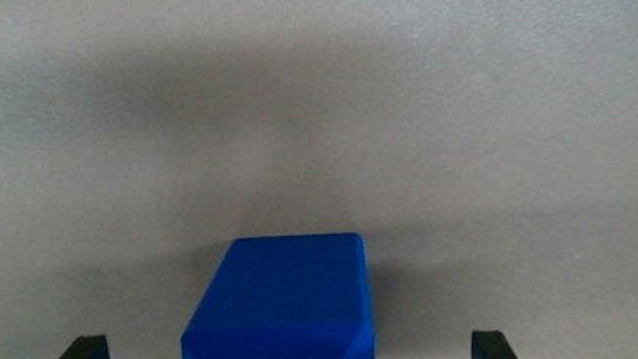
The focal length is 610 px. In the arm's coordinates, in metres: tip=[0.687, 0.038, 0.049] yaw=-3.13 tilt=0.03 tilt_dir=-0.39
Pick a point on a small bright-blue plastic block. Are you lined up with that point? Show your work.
Small bright-blue plastic block: at (276, 343)
Going straight down, the gripper lands at: (296, 328)
Gap right in the picture ≈ -0.004 m
Gap up in the picture ≈ 0.002 m
Picture right, in the arm's axes = (cos(yaw), sin(yaw)) = (cos(-3.13), sin(-3.13)) = (-1.000, -0.012)
Picture up, in the arm's axes = (-sin(yaw), cos(yaw)) = (0.012, -1.000)
Move = gap right × picture right + gap up × picture up = -0.004 × (-1.000, -0.012) + 0.002 × (0.012, -1.000) = (0.004, -0.002) m
Target = tip + move = (0.687, 0.038) + (0.004, -0.002) = (0.691, 0.036) m
Distance to move = √(0.004² + (-0.002)²) = 0.004 m
Lined up (within 0.02 m)? 0.004 < 0.02, so yes
